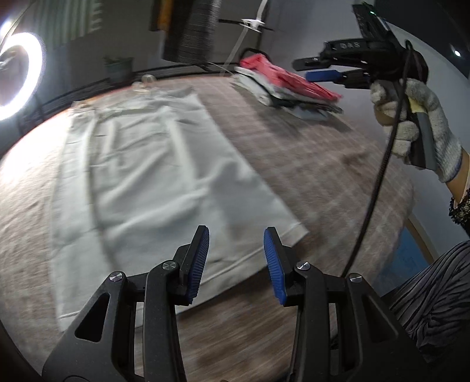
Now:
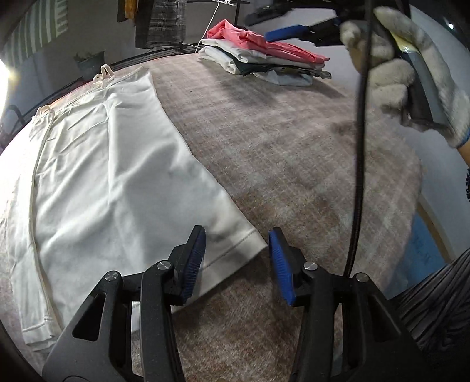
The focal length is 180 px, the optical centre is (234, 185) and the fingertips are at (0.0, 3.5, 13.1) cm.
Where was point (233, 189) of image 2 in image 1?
[283, 198]
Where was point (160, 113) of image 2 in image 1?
[219, 134]
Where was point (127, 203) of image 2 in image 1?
[212, 200]
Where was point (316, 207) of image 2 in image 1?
[332, 214]
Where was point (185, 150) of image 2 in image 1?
[248, 168]
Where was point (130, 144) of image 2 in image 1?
[200, 156]
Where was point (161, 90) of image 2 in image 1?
[210, 112]
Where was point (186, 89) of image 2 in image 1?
[231, 115]
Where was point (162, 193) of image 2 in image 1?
[235, 196]
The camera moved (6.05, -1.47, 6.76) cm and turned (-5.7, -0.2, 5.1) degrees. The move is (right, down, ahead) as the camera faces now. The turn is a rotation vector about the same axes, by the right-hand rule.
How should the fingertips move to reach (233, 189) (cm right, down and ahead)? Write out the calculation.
Same point in image 1: (283, 198)
Lens distortion: small
Without the rotation = (283, 198) rotated by (5.7, 0.2, -5.1) degrees = (284, 176)
Disparity in x = 284 - 233 = 51 px
Pixels from centre = 284 - 234 = 50 px
Depth = (focal length * move right - pixels from centre * move ahead) / disparity = (180 * 6.05 - 50 * 6.76) / 51 = (1089 - 338) / 51 = 751 / 51 = 14.7 cm
Right of the camera = (x - centre x) * depth / focal length = (233 - 234) * 14.7 / 180 = -0.1 cm
Down from the camera = (y - centre y) * depth / focal length = (189 - 185) * 14.7 / 180 = 0.3 cm
Offset = (right, down, depth) - fingertips = (-0.1, 0.3, 14.7) - (0.0, 3.5, 13.1) = (-0.1, -3.2, 1.6) cm
Would the fingertips close on that exact spot? no
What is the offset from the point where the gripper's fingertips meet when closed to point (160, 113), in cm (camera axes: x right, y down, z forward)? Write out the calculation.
Same point in image 1: (219, 134)
Lens distortion: too large to triangulate
Depth: about 19.7 cm
Right of the camera: about -9.2 cm
Down from the camera: about -8.9 cm
Offset = (right, down, depth) - fingertips = (-9.2, -8.9, 19.7) - (0.0, 3.5, 13.1) = (-9.2, -12.4, 6.6) cm
Would the fingertips close on that exact spot? no
